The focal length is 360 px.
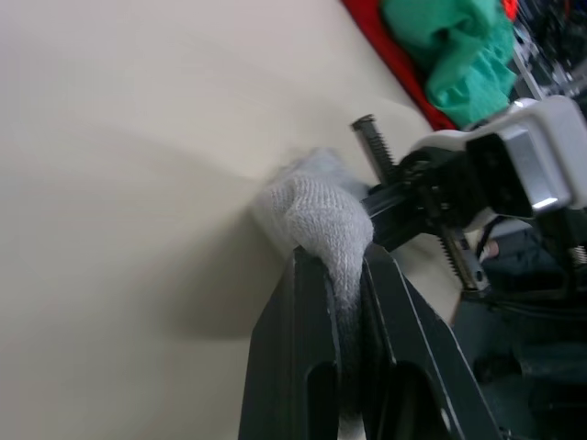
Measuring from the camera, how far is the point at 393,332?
61 millimetres

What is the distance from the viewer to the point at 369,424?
65 millimetres

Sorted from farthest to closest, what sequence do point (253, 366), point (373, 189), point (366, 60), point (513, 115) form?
point (366, 60) → point (373, 189) → point (513, 115) → point (253, 366)

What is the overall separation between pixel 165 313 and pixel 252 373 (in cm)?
7.5

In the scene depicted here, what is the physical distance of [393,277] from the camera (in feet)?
0.234

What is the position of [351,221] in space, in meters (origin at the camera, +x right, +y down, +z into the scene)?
(0.013, 0.000, 0.083)

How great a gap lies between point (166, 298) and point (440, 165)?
0.449 feet

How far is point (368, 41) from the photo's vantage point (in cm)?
32.7

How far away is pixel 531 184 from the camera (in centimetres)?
14.0

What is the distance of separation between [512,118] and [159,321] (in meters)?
0.154

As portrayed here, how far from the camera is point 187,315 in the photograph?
129 millimetres

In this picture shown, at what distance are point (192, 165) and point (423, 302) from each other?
11.3 cm

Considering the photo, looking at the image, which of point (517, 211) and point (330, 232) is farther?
point (517, 211)

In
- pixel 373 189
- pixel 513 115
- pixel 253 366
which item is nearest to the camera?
pixel 253 366

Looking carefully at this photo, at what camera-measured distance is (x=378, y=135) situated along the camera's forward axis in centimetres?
19.5

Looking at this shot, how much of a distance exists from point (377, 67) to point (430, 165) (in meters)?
0.160

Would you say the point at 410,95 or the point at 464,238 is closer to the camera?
the point at 464,238

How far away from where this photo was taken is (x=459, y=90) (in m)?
0.369

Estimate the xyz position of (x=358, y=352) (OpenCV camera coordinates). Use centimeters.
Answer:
(1.2, 2.5, 6.8)

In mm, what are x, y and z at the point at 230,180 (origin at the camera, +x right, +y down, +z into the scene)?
(-28, -17, 159)

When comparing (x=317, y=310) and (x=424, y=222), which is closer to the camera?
(x=317, y=310)

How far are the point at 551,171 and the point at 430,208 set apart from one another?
0.057 m

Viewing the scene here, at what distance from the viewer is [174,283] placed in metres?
0.130
